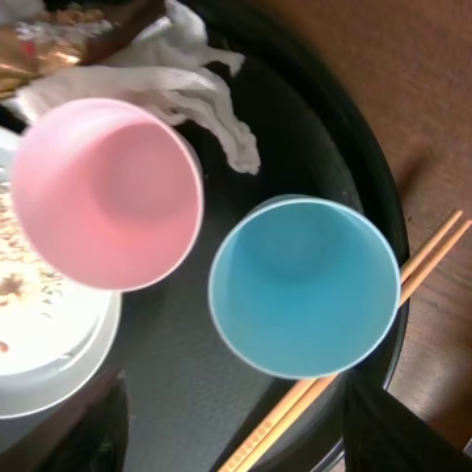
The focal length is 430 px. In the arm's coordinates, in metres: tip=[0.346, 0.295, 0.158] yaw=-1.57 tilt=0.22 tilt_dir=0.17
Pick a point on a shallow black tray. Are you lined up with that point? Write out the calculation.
Shallow black tray: pixel (202, 397)
Spot straight below the gripper: (244, 235)
Error right in the image: about -0.027 m
Error up in the image: about -0.111 m
Image right, in the arm's axes = (cos(yaw), sin(yaw)) = (cos(-1.57), sin(-1.57)) = (0.001, -1.000)
Image up, in the arm's axes = (-sin(yaw), cos(yaw)) = (1.000, 0.001)
Move = error right * image right + error up * image up = -0.027 * (0.001, -1.000) + (-0.111) * (1.000, 0.001) = (-0.111, 0.027) m
Target = tip + move = (0.346, 0.295) + (-0.111, 0.027) = (0.235, 0.322) m
Length of the move = sqrt((-0.111)^2 + 0.027^2) = 0.114 m
Lined up (within 0.02 m)? 0.114 >= 0.02, so no
